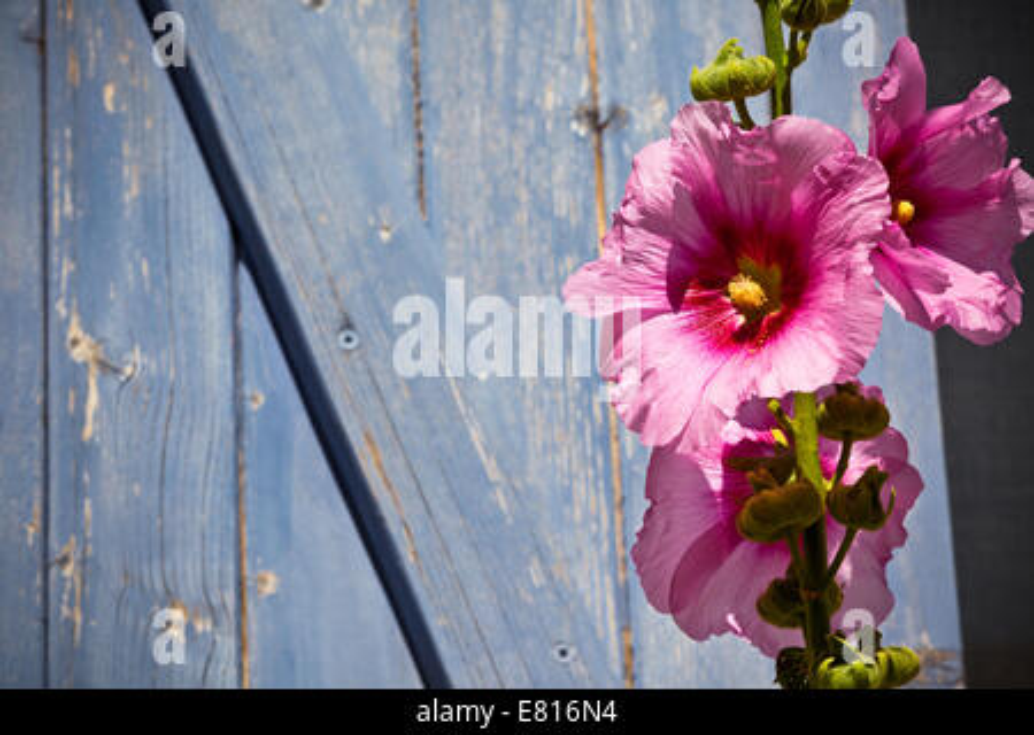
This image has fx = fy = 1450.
Q: To pick up the pink hollyhock flower at [736, 269], how wide is it across in millimetres?
A: Around 106 millimeters.
Q: What distance separates the unopened bud at [734, 74] from the camera in millimetres?
A: Around 445 millimeters.
Q: What's the overall length of the unopened bud at [734, 74] in millimetres?
A: Around 27 millimeters.
Q: Depth to the green stem at [814, 531], please. [millimetres]
A: Around 438 millimeters.
